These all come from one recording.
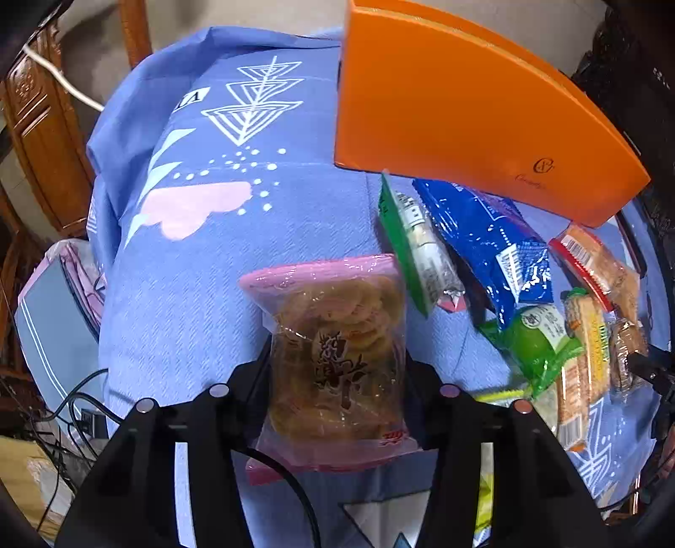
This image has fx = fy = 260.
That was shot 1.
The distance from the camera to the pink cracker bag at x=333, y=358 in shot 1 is 97 millimetres.
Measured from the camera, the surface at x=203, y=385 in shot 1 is 118 millimetres away.
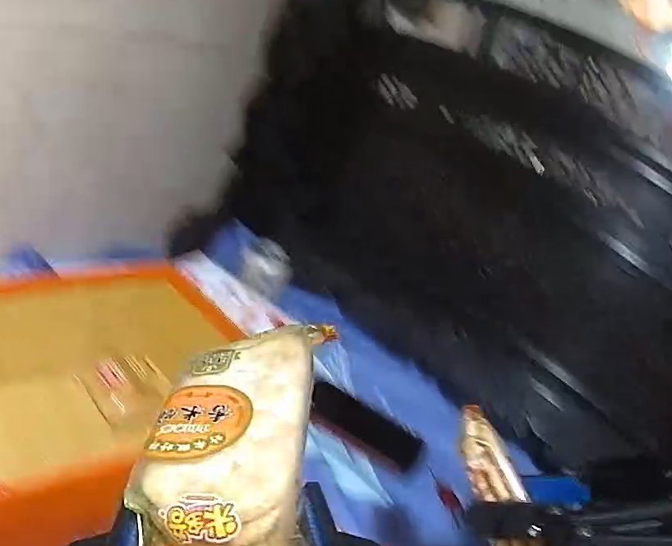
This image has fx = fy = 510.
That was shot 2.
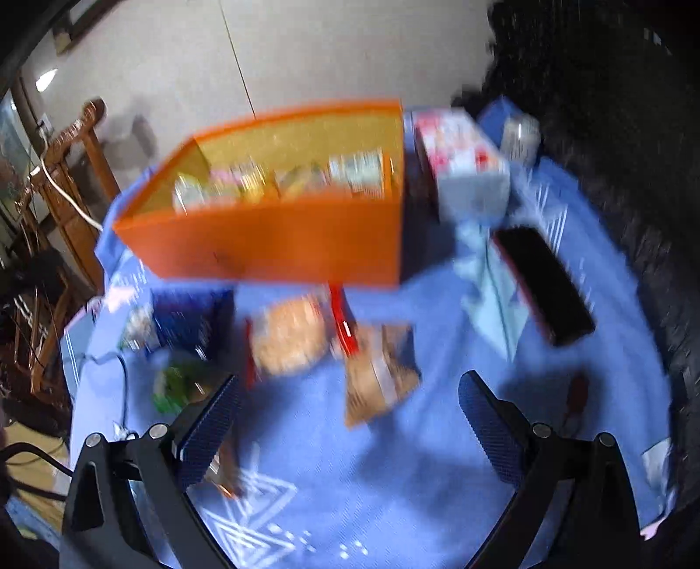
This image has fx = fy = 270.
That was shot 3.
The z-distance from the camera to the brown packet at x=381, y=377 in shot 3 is 188 millimetres.
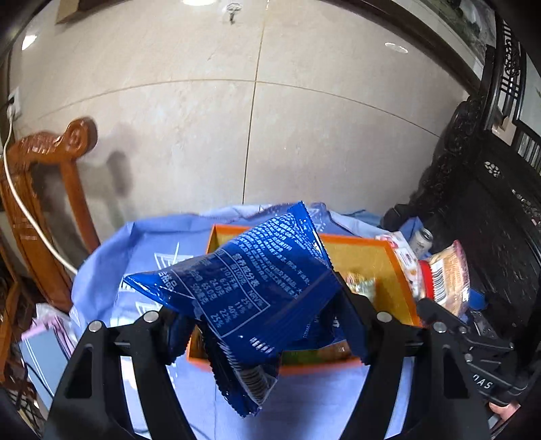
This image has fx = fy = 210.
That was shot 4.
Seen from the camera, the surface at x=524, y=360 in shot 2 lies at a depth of 623 millimetres.
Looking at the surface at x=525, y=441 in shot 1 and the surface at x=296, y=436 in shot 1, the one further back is the surface at x=296, y=436 in shot 1.
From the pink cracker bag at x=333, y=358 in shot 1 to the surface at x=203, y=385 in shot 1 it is 78 millimetres.
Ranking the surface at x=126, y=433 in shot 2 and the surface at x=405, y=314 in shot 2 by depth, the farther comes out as the surface at x=405, y=314 in shot 2.
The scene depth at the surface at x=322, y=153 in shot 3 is 361 millimetres.
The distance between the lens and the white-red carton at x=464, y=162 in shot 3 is 242 millimetres.
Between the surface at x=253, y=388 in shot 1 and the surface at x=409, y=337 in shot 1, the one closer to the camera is the surface at x=253, y=388 in shot 1.
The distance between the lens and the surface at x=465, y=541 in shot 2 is 455 millimetres.
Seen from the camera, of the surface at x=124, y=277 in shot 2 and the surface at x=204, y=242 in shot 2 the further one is the surface at x=204, y=242 in shot 2.
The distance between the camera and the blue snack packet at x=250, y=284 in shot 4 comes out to 85 millimetres.
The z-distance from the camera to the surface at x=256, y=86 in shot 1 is 230 millimetres.
